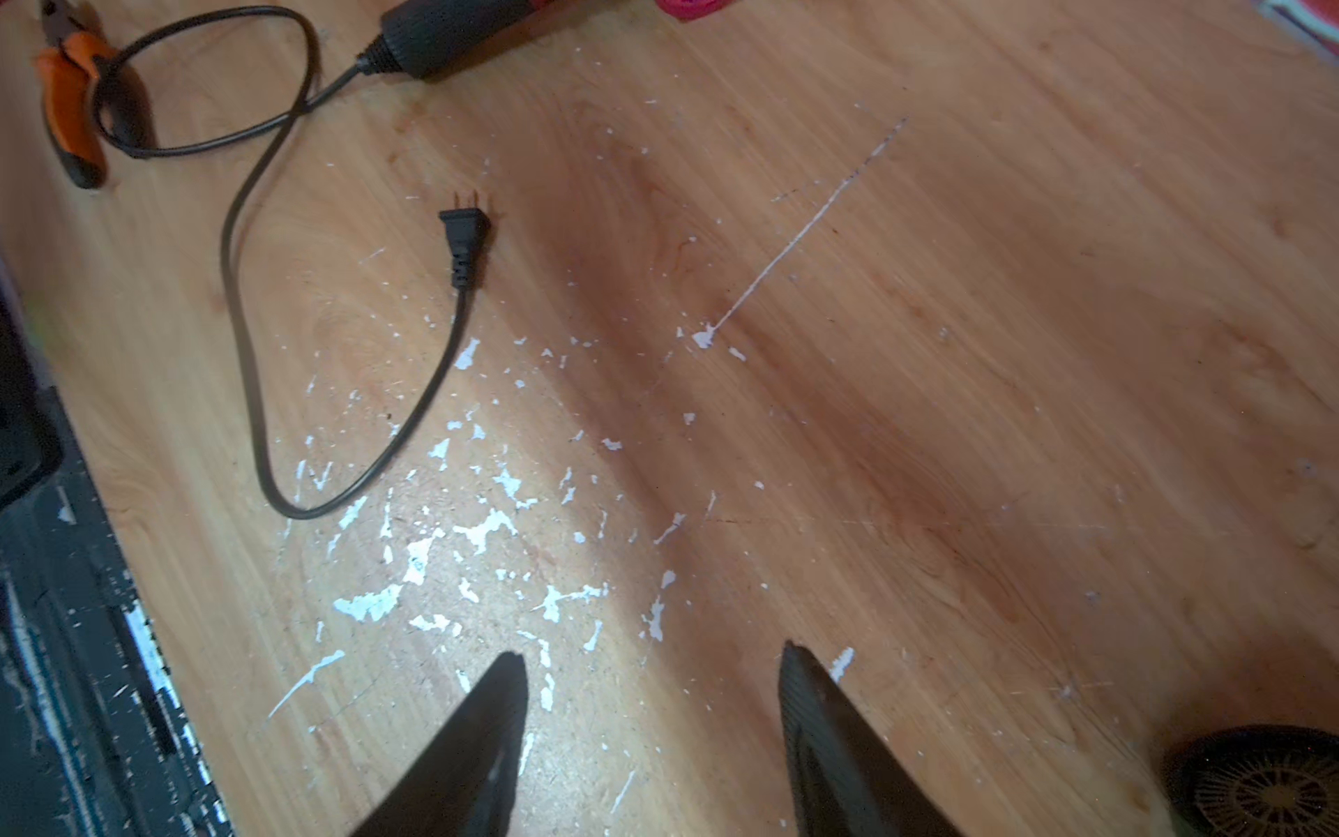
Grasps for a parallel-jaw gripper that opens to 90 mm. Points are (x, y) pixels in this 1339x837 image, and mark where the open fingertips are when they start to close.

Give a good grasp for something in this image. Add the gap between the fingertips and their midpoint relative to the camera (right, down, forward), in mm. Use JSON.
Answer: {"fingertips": [[438, 272], [489, 282]], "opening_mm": 34, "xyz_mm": [-117, -74, 286]}

